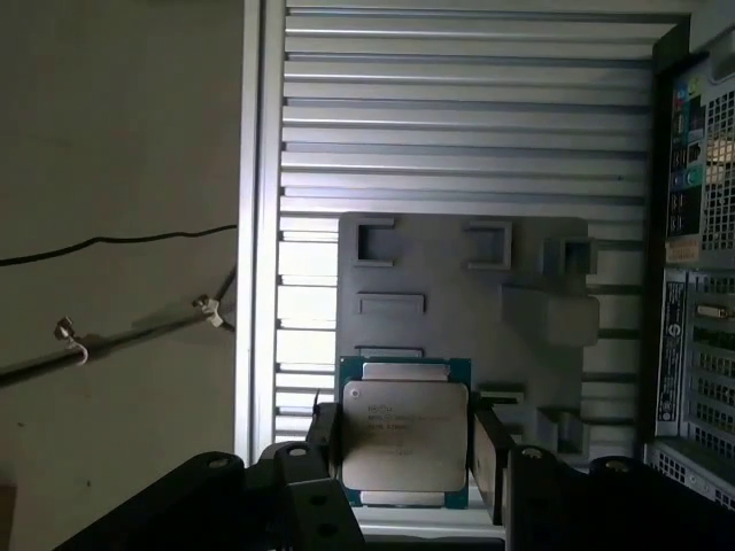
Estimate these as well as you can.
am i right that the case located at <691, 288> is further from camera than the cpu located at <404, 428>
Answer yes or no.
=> Yes
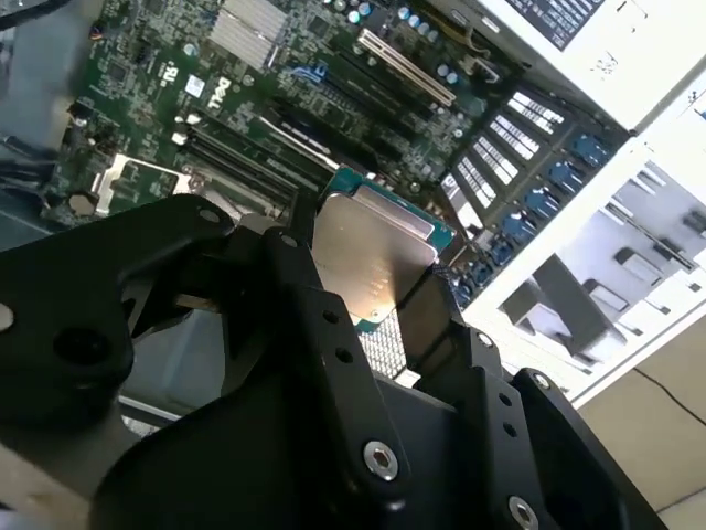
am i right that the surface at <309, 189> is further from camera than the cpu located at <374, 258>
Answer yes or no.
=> Yes
